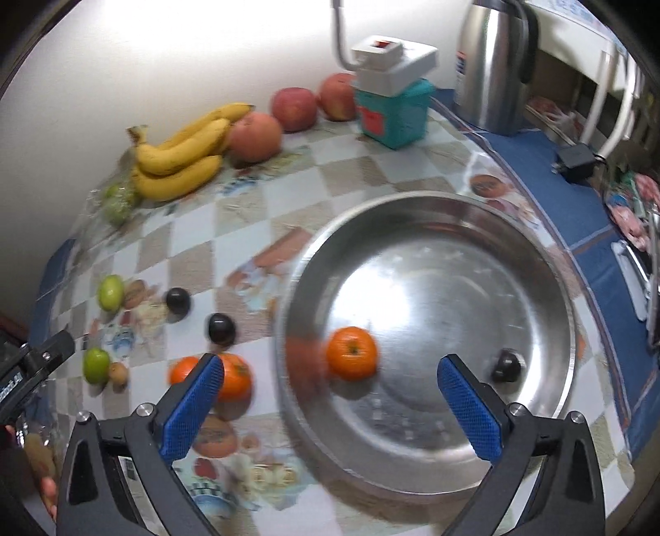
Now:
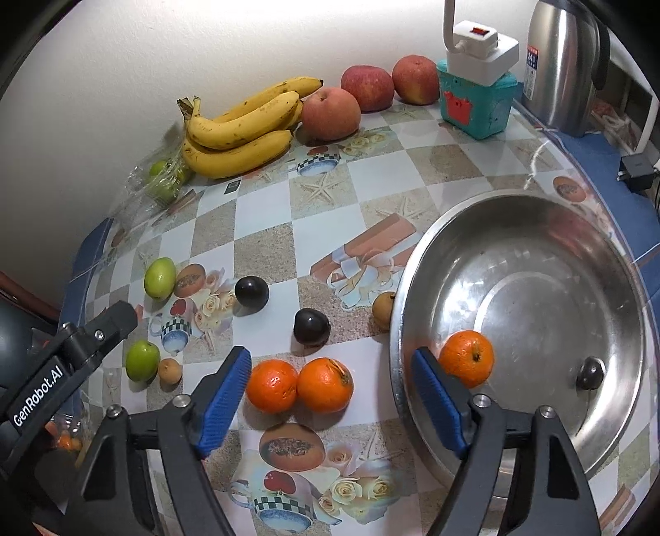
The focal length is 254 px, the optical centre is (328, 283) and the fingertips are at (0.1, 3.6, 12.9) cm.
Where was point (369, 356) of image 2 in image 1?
[269, 354]
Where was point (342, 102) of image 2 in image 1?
[262, 126]
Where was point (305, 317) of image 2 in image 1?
[214, 320]
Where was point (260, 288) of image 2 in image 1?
[183, 298]
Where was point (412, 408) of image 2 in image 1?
[297, 401]
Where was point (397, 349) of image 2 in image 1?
[282, 347]
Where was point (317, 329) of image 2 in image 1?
[223, 330]
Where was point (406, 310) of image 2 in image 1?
[291, 311]
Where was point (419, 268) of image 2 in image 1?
[304, 274]
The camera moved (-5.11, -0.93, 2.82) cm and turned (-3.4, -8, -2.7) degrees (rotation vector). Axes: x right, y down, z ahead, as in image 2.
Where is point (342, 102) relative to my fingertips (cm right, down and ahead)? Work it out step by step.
Same point in image 1: (262, 126)
Lens distortion: too large to triangulate
Depth ≈ 23.4 cm
Right of the camera ≈ 1.6 cm
Down from the camera ≈ -20.6 cm
From the fingertips = (right, down, depth) - fingertips = (1.6, -20.6, 23.4) - (0.1, 3.6, 12.9) = (1.5, -24.2, 10.5) cm
Between the fingers? no
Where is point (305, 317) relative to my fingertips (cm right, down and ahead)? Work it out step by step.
Same point in image 1: (214, 320)
Lens distortion: too large to triangulate
Depth ≈ 17.6 cm
Right of the camera = (x - centre x) · depth / focal length = (305 - 328) · 17.6 / 254 = -1.6 cm
Down from the camera = (y - centre y) · depth / focal length = (317 - 283) · 17.6 / 254 = 2.4 cm
From the fingertips = (right, down, depth) - fingertips = (-1.6, 2.4, 17.6) - (0.1, 3.6, 12.9) = (-1.7, -1.2, 4.7) cm
Between the fingers? no
